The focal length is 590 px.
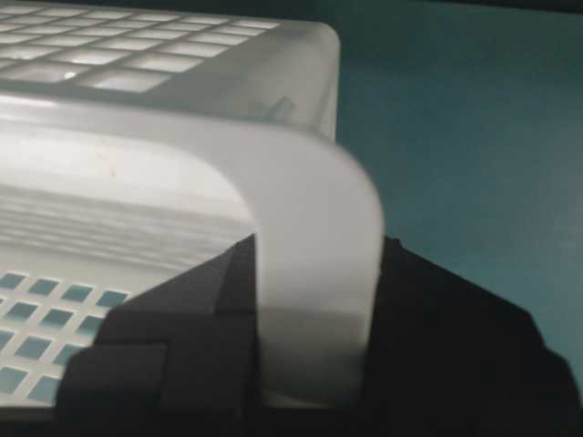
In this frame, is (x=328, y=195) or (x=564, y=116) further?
(x=564, y=116)

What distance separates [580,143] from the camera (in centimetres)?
20.7

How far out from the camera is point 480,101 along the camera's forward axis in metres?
0.208

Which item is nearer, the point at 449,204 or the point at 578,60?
the point at 578,60

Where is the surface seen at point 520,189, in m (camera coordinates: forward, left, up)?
(0.221, -0.087, 0.014)

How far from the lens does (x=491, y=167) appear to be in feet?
0.718

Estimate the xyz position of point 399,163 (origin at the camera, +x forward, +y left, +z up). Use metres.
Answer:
(0.226, -0.043, 0.024)

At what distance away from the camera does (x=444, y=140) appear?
0.218 metres

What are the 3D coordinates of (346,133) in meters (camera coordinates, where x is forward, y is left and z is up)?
(0.225, -0.022, 0.036)

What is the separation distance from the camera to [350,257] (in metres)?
0.090

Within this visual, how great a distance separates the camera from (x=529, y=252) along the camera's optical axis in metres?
0.233

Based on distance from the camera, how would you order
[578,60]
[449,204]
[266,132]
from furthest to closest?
[449,204] > [578,60] > [266,132]

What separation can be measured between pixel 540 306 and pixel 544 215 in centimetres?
4.3

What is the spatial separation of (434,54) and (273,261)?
140 mm

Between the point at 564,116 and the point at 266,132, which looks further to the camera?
the point at 564,116

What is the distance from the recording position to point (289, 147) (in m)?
0.083

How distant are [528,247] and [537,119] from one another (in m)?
0.052

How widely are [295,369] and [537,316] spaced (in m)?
0.181

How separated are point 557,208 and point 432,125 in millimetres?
57

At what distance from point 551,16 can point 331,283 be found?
0.481 ft

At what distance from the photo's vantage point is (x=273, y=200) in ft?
0.284

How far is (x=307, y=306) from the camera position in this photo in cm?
9.4

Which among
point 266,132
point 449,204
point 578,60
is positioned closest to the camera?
point 266,132
